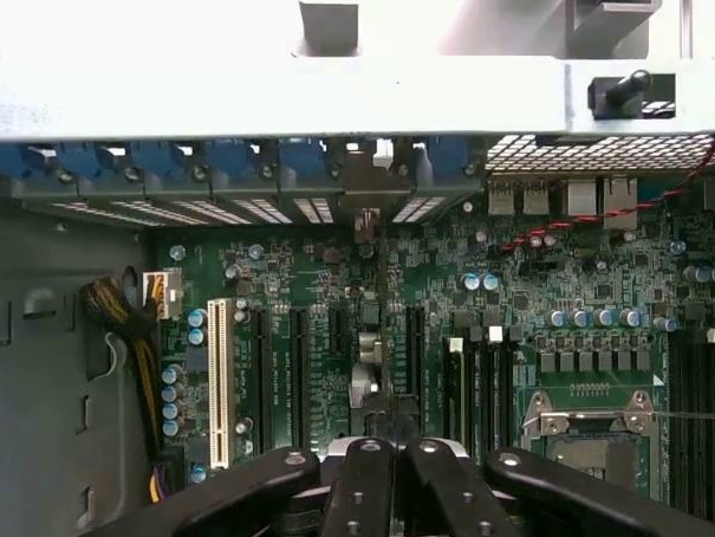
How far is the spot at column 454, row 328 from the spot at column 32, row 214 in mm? 192 millimetres
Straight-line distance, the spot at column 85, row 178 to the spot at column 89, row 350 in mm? 89 millimetres
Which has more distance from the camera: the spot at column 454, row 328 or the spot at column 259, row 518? the spot at column 454, row 328
